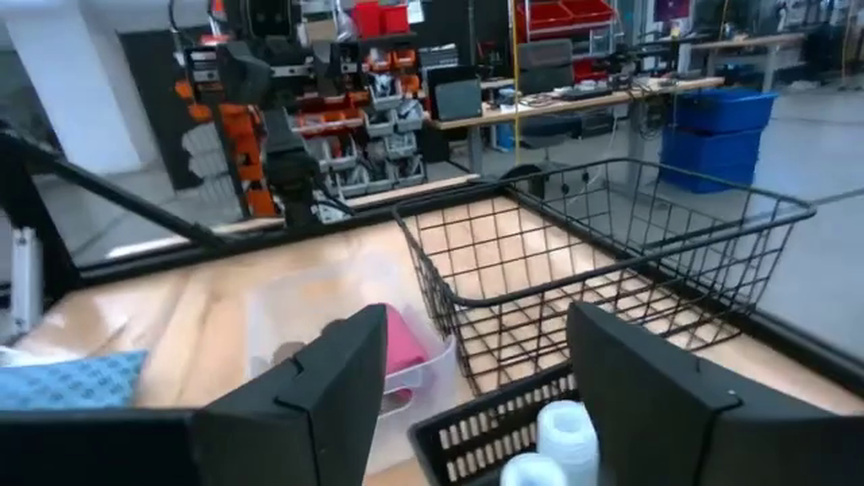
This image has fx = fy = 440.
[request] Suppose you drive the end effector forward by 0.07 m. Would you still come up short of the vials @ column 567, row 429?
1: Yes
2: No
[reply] 1
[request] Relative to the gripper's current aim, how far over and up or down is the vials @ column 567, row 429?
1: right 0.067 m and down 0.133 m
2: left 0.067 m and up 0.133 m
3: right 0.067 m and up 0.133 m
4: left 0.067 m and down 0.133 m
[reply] 1
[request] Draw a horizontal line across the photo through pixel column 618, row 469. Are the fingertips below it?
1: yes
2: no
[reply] 2
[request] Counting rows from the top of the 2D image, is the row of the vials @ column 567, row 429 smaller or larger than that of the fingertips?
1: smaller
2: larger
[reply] 2
